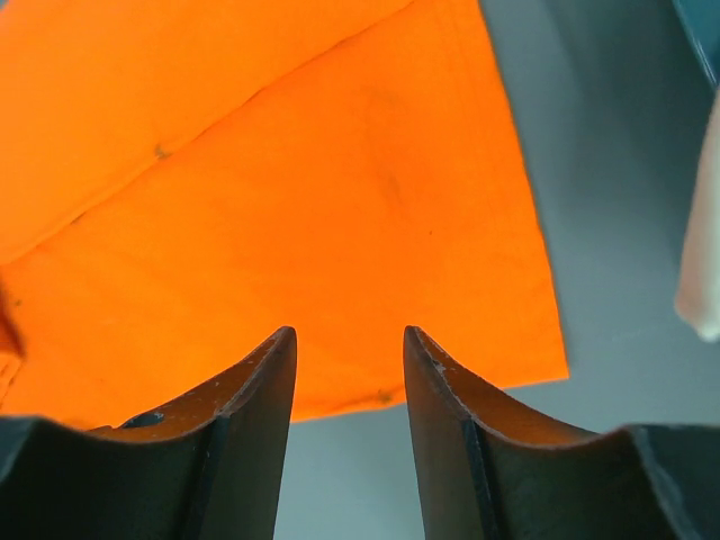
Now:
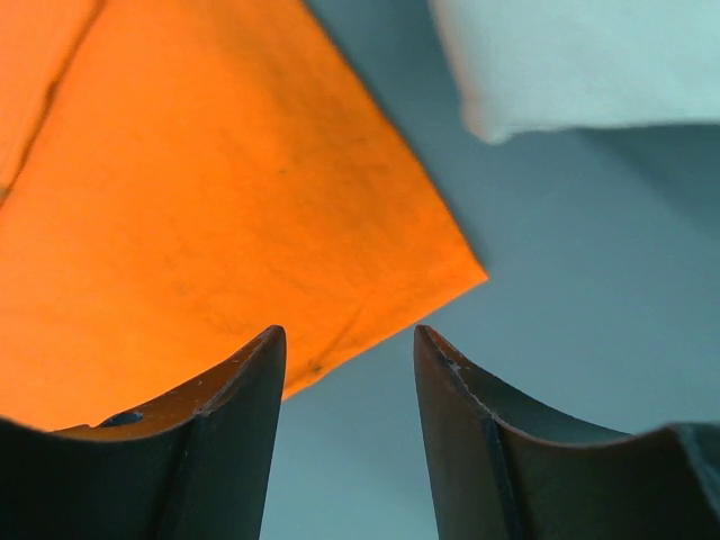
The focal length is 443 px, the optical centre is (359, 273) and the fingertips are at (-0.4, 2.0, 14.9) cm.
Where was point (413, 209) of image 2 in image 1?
[529, 303]
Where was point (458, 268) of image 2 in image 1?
[546, 361]
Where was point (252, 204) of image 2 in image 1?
[391, 249]
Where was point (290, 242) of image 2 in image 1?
[410, 290]
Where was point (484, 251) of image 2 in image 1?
[574, 355]
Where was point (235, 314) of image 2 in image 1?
[333, 329]
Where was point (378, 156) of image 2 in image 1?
[519, 252]
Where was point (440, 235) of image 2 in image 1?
[543, 331]
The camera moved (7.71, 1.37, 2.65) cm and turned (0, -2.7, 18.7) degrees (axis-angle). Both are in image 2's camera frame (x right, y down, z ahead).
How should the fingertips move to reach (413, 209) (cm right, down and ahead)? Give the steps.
Same point in image 1: (529, 303)
Lens distortion: small
Without the rotation = (529, 303) rotated by (0, 2.7, -18.7) degrees = (554, 243)
Parallax in x = 554 − 413 = 141 px
Pixels from centre = 554 − 359 = 195 px
Depth = (focal length × move right − pixels from centre × move ahead) ÷ parallax = (443 × 7.71 − 195 × 2.65) ÷ 141 = (3415.53 − 516.75) ÷ 141 = 2898.78 ÷ 141 = 20.6 cm
Right of the camera = (x − centre x) × depth ÷ focal length = (413 − 359) × 20.6 ÷ 443 = 2.5 cm
Down from the camera = (y − centre y) × depth ÷ focal length = (209 − 273) × 20.6 ÷ 443 = -3.0 cm
From the fingertips = (right, down, depth) − fingertips = (2.5, -3.0, 20.6) − (-0.4, 2.0, 14.9) = (2.9, -5.0, 5.7) cm
If I closed now, would that point be between the fingertips? no
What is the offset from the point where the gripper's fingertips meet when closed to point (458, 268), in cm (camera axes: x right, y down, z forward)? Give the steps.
Same point in image 1: (546, 361)
Lens distortion: small
Without the rotation = (546, 361) rotated by (0, 2.7, -18.7) degrees = (590, 294)
Parallax in x = 590 − 458 = 132 px
Pixels from centre = 590 − 359 = 231 px
Depth = (focal length × move right − pixels from centre × move ahead) ÷ parallax = (443 × 7.71 − 231 × 2.65) ÷ 132 = (3415.53 − 612.15) ÷ 132 = 2803.38 ÷ 132 = 21.2 cm
Right of the camera = (x − centre x) × depth ÷ focal length = (458 − 359) × 21.2 ÷ 443 = 4.7 cm
Down from the camera = (y − centre y) × depth ÷ focal length = (268 − 273) × 21.2 ÷ 443 = -0.2 cm
From the fingertips = (right, down, depth) − fingertips = (4.7, -0.2, 21.2) − (-0.4, 2.0, 14.9) = (5.1, -2.2, 6.3) cm
If I closed now, would that point be between the fingertips? no
